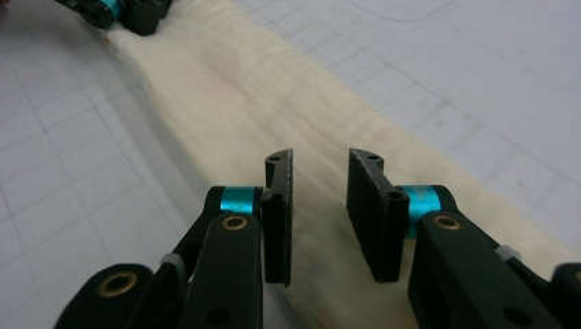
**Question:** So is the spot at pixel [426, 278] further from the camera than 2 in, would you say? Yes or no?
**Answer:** yes

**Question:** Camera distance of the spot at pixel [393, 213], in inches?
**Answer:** The depth is 2.8 in.

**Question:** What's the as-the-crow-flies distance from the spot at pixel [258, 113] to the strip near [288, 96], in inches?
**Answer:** It comes to 0.7 in.

